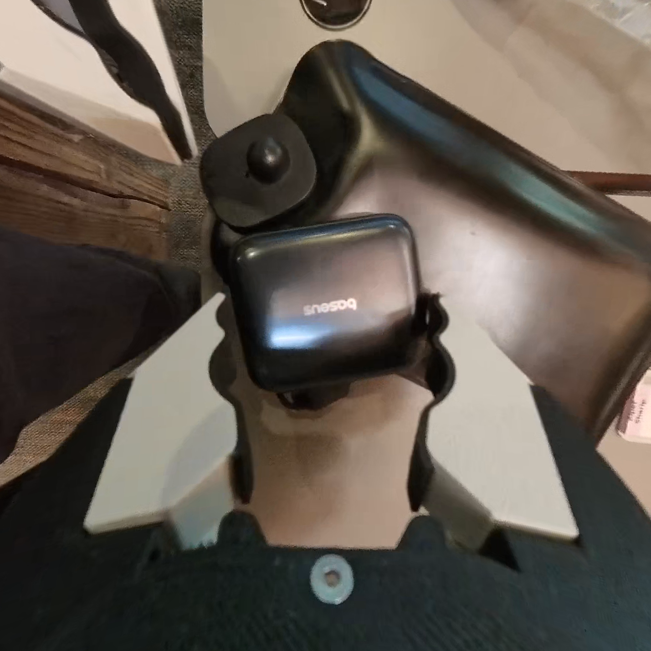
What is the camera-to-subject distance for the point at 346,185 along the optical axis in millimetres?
150

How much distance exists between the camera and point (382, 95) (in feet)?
0.48

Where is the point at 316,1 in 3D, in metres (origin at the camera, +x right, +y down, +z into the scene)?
(-0.004, -0.154, 0.173)

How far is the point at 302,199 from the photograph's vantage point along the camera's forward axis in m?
0.15

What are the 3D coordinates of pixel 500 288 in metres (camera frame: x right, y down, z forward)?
(0.077, -0.016, 0.159)

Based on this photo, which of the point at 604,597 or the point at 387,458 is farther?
the point at 387,458

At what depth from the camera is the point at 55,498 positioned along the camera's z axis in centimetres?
6.5

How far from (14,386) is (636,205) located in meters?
0.36

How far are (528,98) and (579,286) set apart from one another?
0.315 ft

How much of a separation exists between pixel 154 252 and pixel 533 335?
0.80 metres

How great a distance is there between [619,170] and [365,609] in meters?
0.23

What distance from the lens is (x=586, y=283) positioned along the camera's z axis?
6.27 inches

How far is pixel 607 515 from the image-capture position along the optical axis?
60 mm

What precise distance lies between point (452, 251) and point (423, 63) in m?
0.10

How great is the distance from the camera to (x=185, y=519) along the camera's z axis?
0.06 metres

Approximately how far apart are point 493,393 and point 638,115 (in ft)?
0.62

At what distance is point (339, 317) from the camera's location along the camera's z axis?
0.432ft

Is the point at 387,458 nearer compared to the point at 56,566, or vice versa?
the point at 56,566

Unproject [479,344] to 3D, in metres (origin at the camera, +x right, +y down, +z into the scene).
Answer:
(0.043, 0.005, 0.101)

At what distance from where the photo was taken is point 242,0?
0.573 feet
